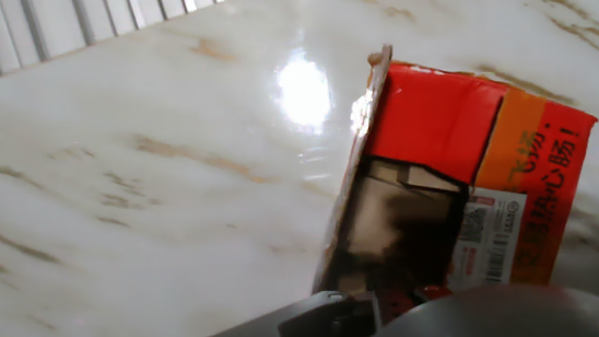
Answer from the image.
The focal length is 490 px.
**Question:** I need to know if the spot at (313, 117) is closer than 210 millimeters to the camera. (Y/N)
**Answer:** N

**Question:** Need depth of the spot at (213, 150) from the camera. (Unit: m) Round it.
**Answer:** Approximately 0.43 meters.

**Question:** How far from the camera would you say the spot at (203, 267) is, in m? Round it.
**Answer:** It's about 0.44 meters away.

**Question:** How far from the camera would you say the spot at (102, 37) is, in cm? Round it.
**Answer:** Its depth is about 44 centimeters.

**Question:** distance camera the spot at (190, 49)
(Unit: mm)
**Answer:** The camera is 429 millimeters from the spot at (190, 49).

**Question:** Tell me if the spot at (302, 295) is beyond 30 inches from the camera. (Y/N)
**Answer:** N

